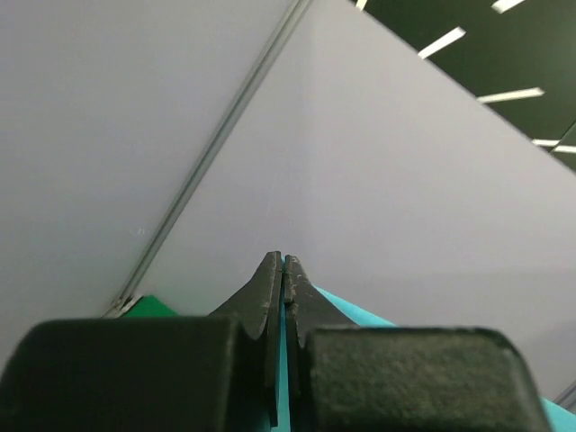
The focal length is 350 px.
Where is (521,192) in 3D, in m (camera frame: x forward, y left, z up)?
(0.860, -0.575, 0.067)

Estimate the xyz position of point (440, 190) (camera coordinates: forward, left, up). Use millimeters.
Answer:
(871, -377, 72)

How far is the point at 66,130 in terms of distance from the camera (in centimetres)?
40.1

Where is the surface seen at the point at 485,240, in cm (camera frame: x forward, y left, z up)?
(89.6, -50.5, -5.5)

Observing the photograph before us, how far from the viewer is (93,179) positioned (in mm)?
510

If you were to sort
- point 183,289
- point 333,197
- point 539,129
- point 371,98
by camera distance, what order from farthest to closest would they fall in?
point 539,129 > point 183,289 > point 333,197 > point 371,98

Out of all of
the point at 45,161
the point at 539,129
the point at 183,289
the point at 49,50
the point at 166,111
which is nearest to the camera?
the point at 49,50

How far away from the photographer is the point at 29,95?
1.087 ft

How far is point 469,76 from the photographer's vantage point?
45.18 inches

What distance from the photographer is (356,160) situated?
2.841 ft

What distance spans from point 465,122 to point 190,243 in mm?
758

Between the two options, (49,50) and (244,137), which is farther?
(244,137)

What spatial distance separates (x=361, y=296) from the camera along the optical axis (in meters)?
0.956

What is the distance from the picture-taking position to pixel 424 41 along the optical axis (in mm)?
1166

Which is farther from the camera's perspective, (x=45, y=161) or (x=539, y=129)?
(x=539, y=129)

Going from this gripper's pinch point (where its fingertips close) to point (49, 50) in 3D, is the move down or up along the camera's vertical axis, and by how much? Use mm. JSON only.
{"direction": "up", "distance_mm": 177}

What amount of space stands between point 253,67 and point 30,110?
0.557 metres

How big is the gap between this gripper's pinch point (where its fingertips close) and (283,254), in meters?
0.792

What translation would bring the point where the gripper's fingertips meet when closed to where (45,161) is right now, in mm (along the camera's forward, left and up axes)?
(251, 280, 86)

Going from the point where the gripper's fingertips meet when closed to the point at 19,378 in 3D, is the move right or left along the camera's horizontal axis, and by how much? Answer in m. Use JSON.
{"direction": "left", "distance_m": 0.022}

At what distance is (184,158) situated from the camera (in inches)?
31.25

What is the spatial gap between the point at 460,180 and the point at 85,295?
0.898 metres

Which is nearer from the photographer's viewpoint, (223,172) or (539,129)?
(223,172)

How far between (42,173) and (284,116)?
1.837 feet

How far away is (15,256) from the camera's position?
445mm

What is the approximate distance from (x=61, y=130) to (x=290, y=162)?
21.69 inches

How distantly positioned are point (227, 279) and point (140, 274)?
240 millimetres
